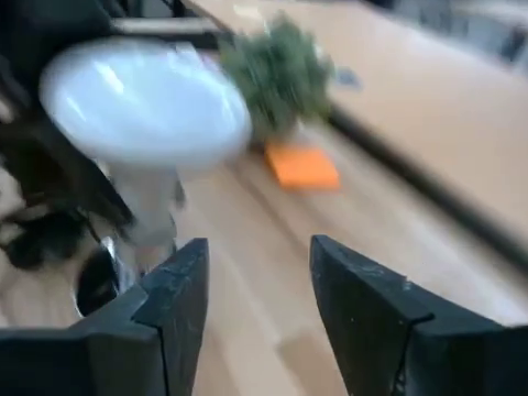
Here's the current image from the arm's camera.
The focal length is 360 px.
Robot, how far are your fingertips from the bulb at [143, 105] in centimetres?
The gap is 9.2 centimetres.

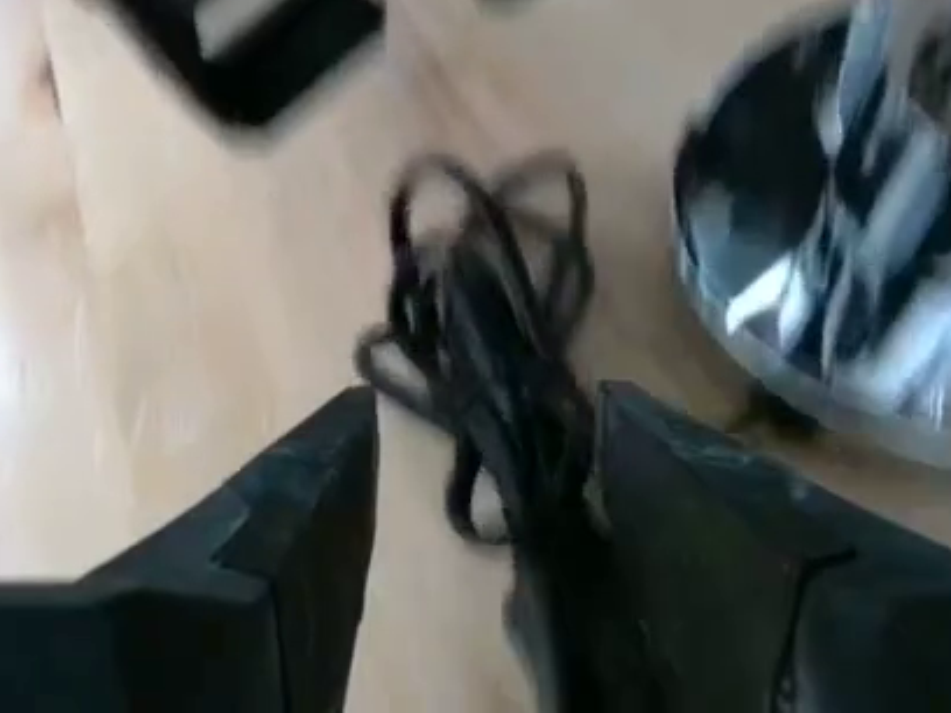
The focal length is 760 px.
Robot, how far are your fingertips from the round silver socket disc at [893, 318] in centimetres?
The gap is 7.3 centimetres.

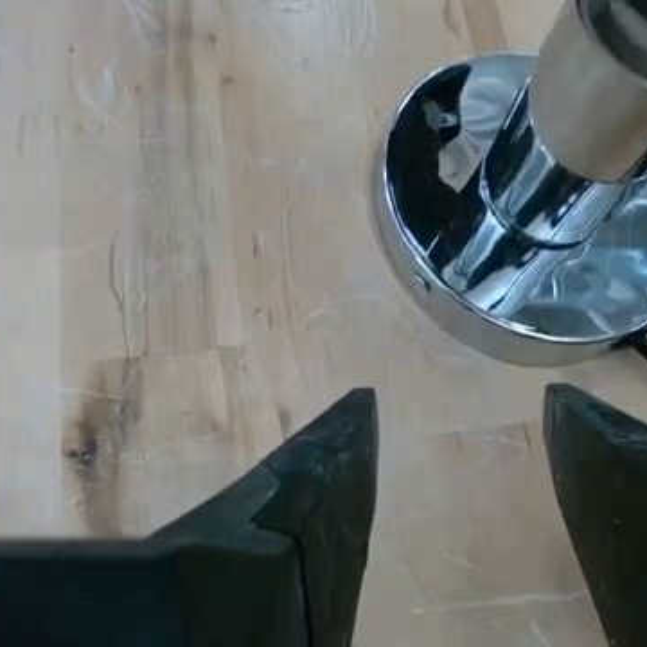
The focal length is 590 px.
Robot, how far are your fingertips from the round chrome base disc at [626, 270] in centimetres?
The gap is 8.4 centimetres.

